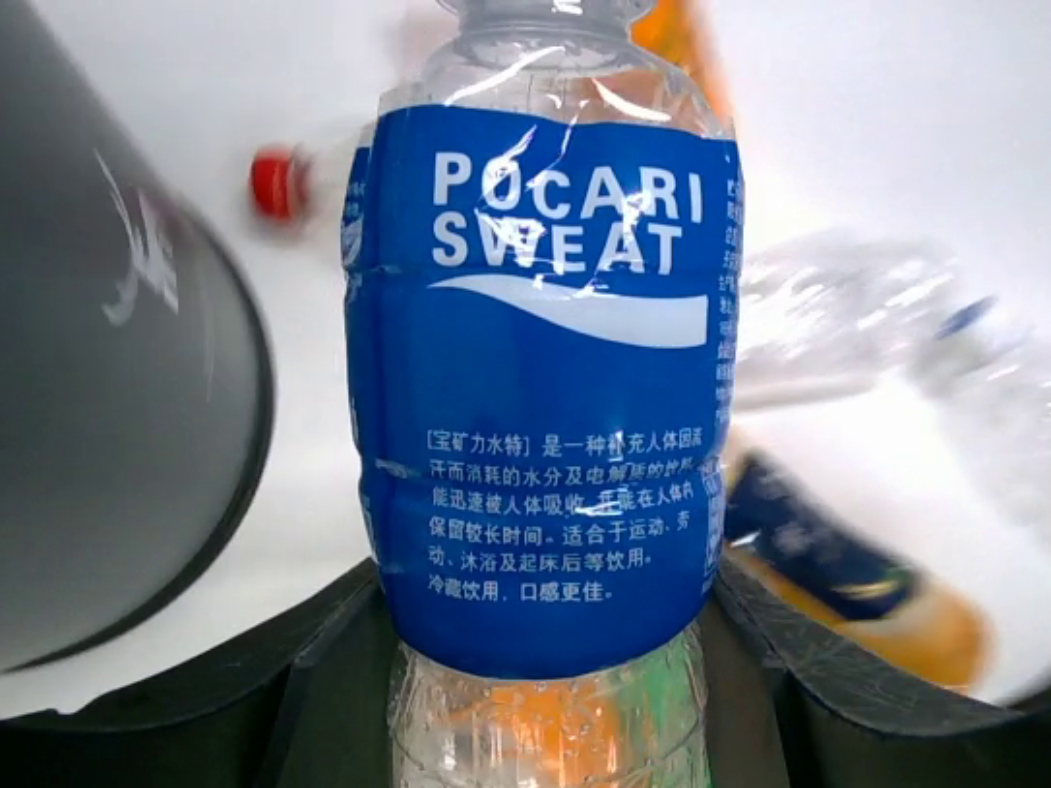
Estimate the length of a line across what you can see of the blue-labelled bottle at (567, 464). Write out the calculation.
True span: about 5.0 cm
Edges: (362, 464), (717, 464)
Span in the image = 717 - 362 = 355 px
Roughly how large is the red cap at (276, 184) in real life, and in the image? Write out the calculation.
True span: about 3.1 cm
Edges: (276, 148), (276, 219)
Span in the image = 219 - 148 = 71 px
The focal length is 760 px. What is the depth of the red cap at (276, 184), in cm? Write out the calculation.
Distance from the camera = focal length * true span / span in the image = 760 * 3.1 / 71 = 33.2 cm
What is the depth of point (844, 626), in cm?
33.8
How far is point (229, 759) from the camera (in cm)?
6.8
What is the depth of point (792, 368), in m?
0.402
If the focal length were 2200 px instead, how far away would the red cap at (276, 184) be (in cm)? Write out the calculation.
Distance from the camera = focal length * true span / span in the image = 2200 * 3.1 / 71 = 96.1 cm
